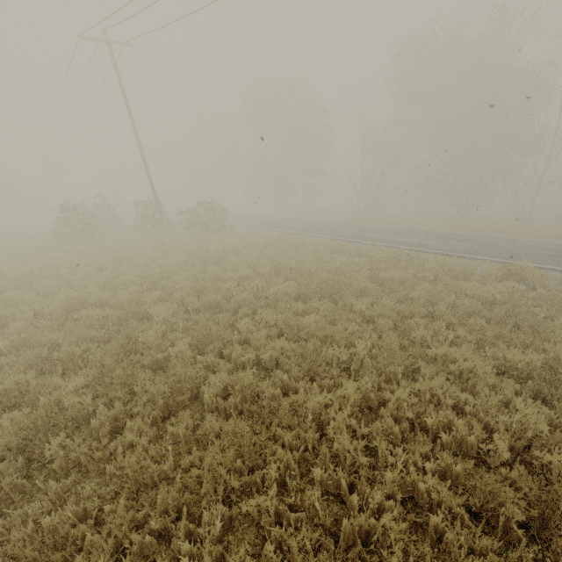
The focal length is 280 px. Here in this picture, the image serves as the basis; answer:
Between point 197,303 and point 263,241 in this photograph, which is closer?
point 197,303

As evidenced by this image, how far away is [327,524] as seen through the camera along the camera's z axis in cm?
324

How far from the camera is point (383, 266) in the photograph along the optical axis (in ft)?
38.2

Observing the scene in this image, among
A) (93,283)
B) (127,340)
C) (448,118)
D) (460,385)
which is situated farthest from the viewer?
(448,118)

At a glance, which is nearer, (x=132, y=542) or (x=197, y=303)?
(x=132, y=542)

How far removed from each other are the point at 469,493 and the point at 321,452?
171 cm

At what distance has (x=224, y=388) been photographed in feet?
17.1

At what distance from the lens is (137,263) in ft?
42.8

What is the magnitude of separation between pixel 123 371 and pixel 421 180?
3157 centimetres

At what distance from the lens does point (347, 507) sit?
335 cm

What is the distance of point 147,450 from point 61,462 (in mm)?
1099

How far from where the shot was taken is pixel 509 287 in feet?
30.3

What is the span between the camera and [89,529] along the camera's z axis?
3.03 metres

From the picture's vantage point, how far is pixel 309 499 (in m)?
3.50

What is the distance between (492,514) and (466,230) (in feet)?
72.3

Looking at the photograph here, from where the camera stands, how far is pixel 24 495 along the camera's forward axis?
3605mm

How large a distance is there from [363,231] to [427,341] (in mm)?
15481

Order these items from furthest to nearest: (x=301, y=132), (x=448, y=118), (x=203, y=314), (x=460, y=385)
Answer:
(x=301, y=132)
(x=448, y=118)
(x=203, y=314)
(x=460, y=385)

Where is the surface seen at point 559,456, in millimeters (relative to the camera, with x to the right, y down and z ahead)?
(3407, 2141, 3434)

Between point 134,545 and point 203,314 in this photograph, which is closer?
point 134,545

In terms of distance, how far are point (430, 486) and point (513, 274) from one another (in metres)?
10.1
